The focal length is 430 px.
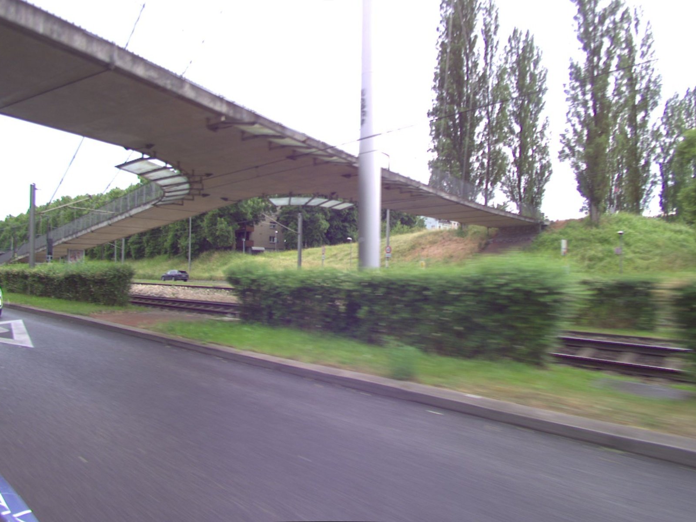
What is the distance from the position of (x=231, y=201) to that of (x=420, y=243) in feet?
98.5

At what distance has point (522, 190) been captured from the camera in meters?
55.9

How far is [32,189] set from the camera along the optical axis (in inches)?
820

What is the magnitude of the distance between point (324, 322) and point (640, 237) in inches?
1427

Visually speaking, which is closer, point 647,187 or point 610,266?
point 610,266

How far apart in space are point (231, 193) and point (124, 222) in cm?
1146

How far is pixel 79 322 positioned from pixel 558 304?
10431mm

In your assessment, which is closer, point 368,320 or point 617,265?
point 368,320

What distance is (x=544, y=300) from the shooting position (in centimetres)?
577

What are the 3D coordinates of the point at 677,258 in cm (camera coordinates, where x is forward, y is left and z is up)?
(3169, -2327, 17)

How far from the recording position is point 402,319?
728 centimetres

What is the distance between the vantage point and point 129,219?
27755mm

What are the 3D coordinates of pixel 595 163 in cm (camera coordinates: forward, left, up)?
(3901, -2173, 831)

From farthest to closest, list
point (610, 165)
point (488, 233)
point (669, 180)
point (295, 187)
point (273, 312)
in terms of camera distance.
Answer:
1. point (669, 180)
2. point (488, 233)
3. point (610, 165)
4. point (295, 187)
5. point (273, 312)

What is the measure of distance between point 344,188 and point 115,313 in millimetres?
12782

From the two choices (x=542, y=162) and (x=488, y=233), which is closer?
(x=488, y=233)

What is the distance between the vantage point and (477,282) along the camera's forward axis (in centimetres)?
627

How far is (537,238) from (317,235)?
124 ft

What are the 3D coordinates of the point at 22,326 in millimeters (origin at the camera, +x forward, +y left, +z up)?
(9984, 7702, -1511)

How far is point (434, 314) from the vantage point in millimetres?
6802

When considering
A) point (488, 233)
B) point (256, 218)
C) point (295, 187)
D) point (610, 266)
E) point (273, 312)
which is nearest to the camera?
point (273, 312)

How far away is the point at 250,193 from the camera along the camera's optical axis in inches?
883

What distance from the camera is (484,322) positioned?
20.6 feet
